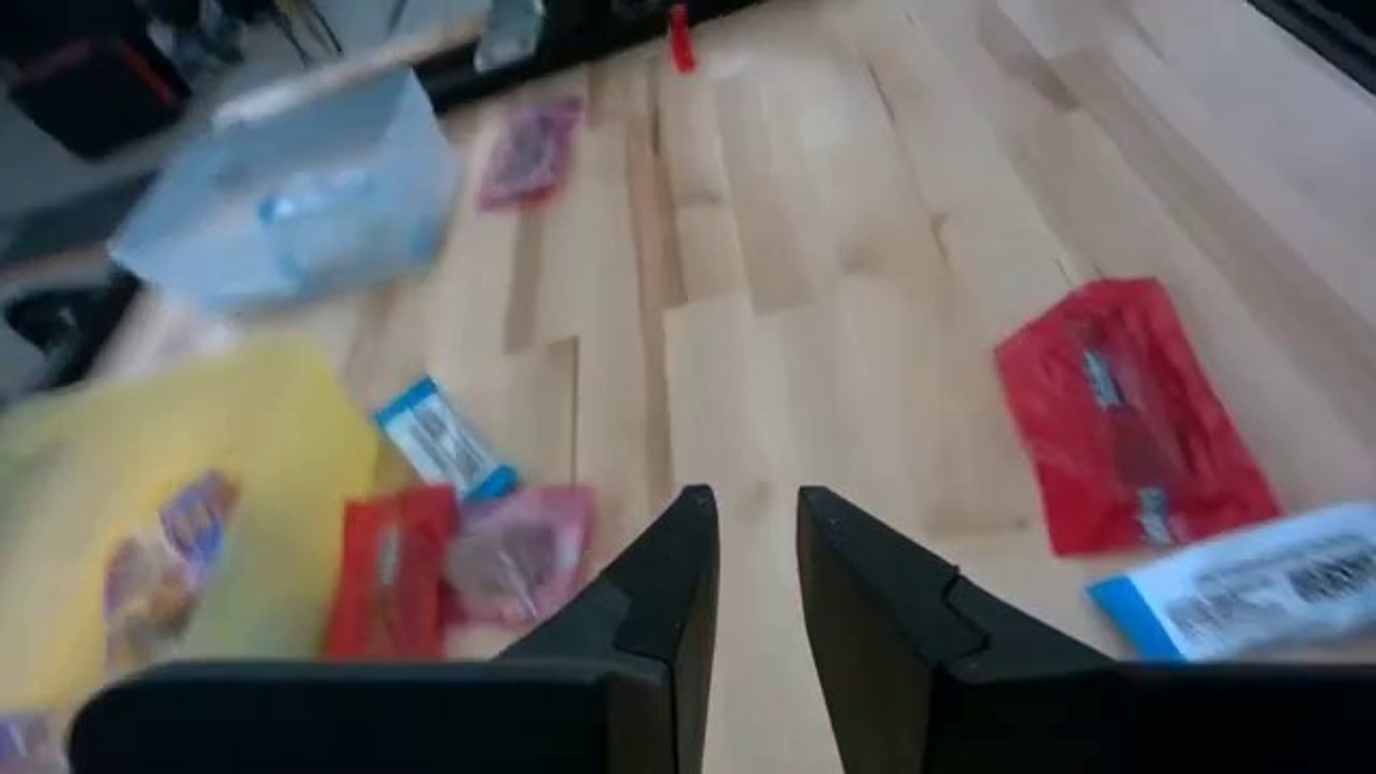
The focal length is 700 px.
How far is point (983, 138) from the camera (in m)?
0.347
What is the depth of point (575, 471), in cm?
29.7
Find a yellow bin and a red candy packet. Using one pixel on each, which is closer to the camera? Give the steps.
Yellow bin: pixel (246, 416), depth ~ 34.4 cm
Red candy packet: pixel (1149, 474), depth ~ 21.9 cm
Compare the depths: 21.9 < 34.4
Closer: red candy packet
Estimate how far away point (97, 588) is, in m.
0.339
